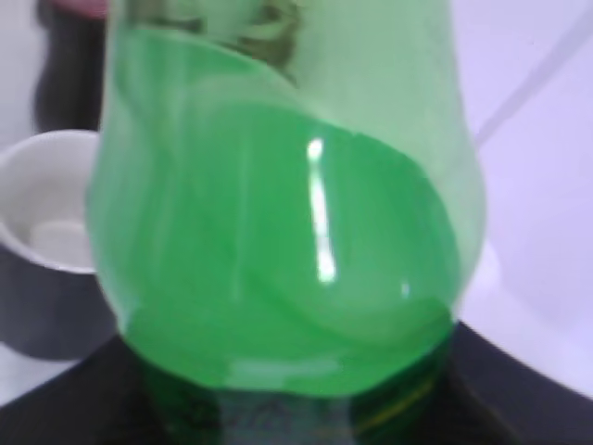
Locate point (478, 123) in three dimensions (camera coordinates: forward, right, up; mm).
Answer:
(386, 152, 69)

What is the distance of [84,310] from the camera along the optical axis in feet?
0.672

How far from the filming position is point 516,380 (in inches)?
2.73

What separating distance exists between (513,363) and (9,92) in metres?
0.314

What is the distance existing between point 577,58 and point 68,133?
0.345 meters

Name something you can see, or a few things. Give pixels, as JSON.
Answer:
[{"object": "sprite", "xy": [286, 233]}]

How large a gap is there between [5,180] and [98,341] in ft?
0.312

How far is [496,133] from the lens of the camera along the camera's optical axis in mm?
383

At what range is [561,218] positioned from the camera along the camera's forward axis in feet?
1.276

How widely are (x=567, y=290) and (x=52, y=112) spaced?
427mm

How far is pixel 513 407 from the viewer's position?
0.202 feet

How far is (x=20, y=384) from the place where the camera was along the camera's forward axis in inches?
8.50

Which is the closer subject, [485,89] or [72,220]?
[72,220]

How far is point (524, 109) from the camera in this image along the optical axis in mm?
367

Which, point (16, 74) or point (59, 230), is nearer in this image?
point (59, 230)

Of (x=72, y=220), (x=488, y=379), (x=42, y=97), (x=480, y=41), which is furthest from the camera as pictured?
(x=480, y=41)

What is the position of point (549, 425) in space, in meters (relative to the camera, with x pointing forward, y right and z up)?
(0.056, 0.031, -0.027)

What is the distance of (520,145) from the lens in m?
0.379
